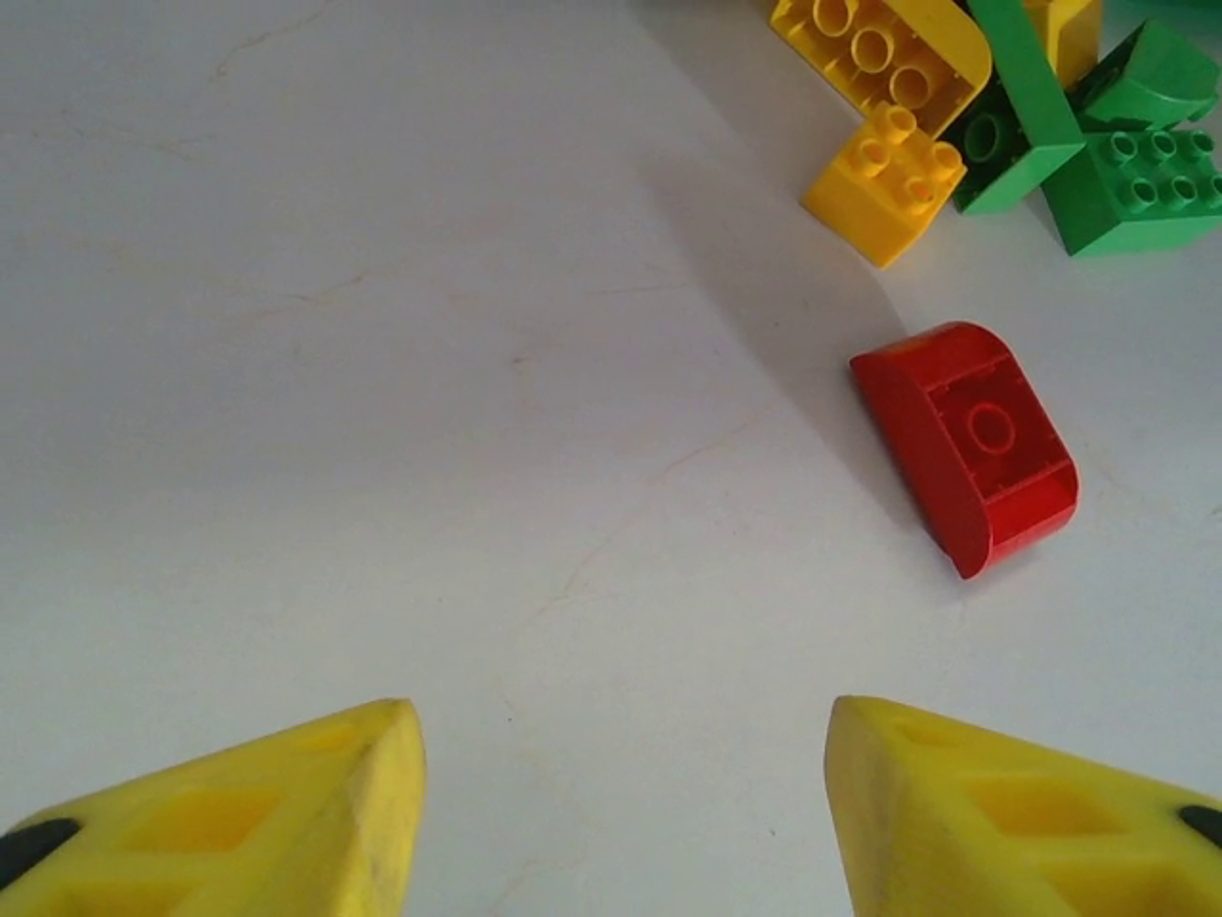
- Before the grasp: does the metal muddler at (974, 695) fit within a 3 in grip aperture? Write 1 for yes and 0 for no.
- Not in frame.
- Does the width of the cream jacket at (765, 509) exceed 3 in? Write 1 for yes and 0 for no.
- Not visible.
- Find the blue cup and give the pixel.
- Can't see any blue cup.
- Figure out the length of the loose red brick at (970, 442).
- 2.3 in.
